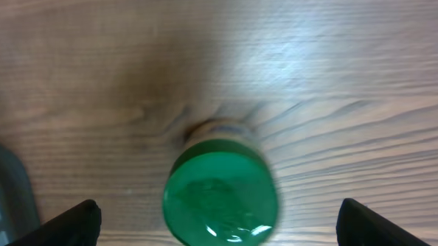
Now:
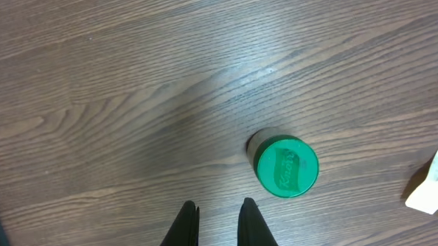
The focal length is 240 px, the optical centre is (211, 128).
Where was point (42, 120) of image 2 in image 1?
[141, 113]
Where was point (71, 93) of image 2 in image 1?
[201, 80]
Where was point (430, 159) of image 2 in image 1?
out of view
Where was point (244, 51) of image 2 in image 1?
out of view
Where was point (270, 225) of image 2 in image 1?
out of view
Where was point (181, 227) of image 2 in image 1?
on the gripper
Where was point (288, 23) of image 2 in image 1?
out of view
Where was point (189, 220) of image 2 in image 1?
on the gripper
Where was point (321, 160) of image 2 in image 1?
out of view
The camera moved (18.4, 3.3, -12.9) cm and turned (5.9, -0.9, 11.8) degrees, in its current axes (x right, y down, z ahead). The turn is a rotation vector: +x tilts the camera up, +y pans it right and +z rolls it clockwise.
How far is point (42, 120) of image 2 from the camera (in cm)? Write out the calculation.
In image 1: (141, 113)
Lens distortion: small
With the camera's turn undone = (141, 113) rotated by (-5.9, 0.9, -11.8) degrees = (146, 152)
Disparity in x = 146 - 42 = 104 px
Pixels from centre = 146 - 211 = -65 px
Depth = (focal length × move right - pixels from centre × move ahead) / disparity = (240 × 18.4 - (-65) × (-12.9)) / 104 = (4416 - 838.5) / 104 = 3577.5 / 104 = 34.4 cm
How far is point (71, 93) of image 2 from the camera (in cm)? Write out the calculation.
In image 1: (201, 80)
Lens distortion: small
With the camera's turn undone = (201, 80) rotated by (-5.9, 0.9, -11.8) degrees = (198, 108)
Disparity in x = 198 - 71 = 127 px
Pixels from centre = 198 - 211 = -13 px
Depth = (focal length × move right - pixels from centre × move ahead) / disparity = (240 × 18.4 - (-13) × (-12.9)) / 127 = (4416 - 167.7) / 127 = 4248.3 / 127 = 33.5 cm
